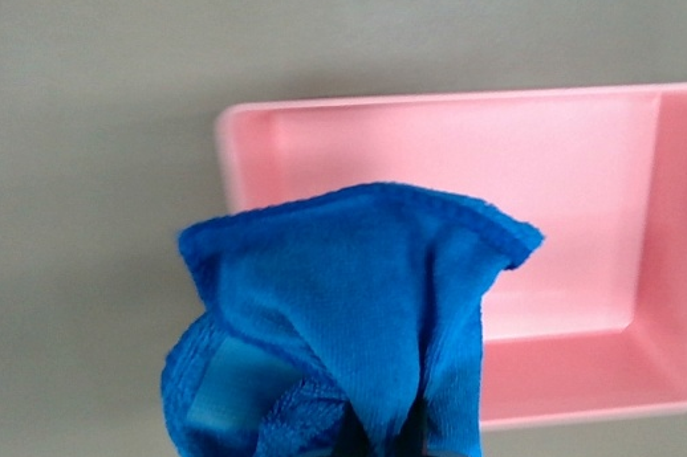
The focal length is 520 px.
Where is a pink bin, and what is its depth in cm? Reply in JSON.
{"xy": [630, 175], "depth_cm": 41.6}
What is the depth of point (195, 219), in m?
0.40
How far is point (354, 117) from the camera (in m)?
0.38
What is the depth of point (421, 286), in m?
0.14
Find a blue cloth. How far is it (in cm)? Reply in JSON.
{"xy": [341, 297], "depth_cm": 13.6}
